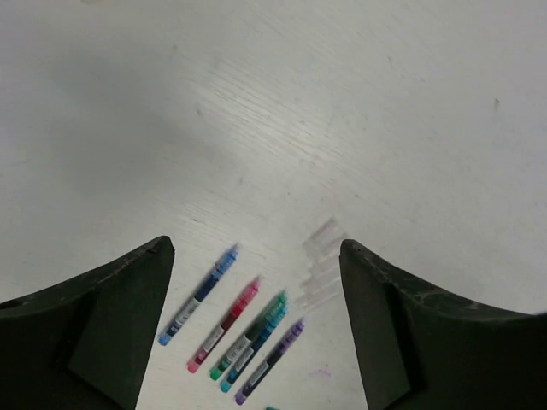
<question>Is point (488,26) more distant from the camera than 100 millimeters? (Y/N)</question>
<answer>Y</answer>
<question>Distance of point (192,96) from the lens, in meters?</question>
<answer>about 0.260 meters</answer>
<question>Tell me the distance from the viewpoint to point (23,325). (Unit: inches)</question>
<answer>about 2.4 inches</answer>
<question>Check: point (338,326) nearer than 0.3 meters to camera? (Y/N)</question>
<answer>N</answer>
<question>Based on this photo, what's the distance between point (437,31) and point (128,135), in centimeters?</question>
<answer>about 27.3 centimeters</answer>
